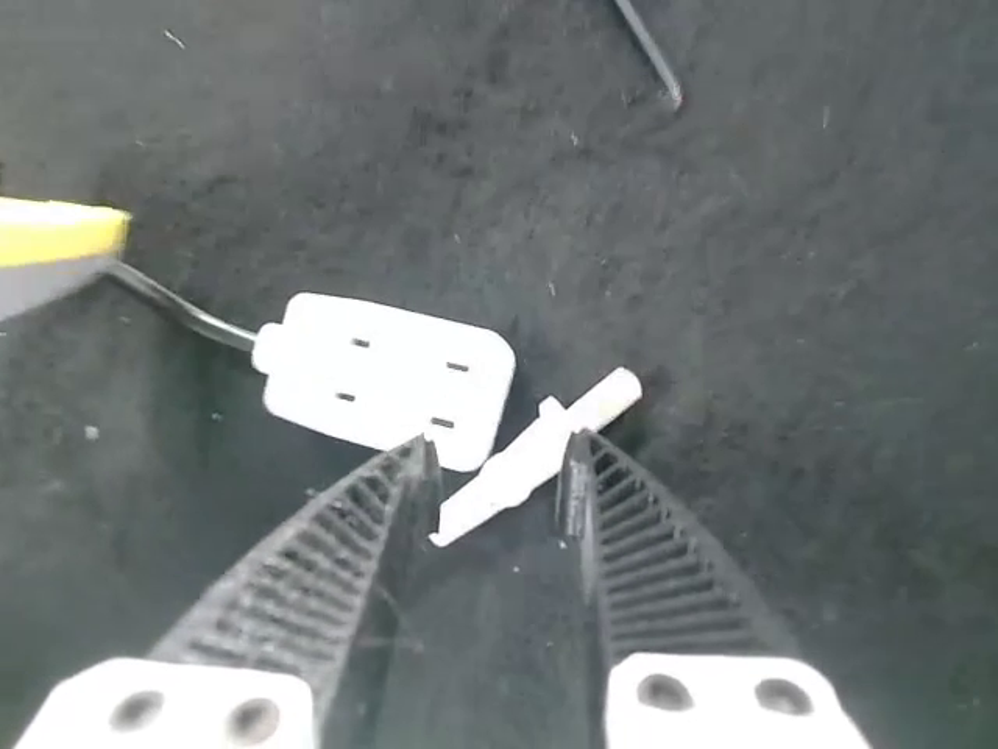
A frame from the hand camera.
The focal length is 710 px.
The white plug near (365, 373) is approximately 30 mm in width.
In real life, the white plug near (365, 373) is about 56 mm long.
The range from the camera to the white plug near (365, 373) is 151 mm.
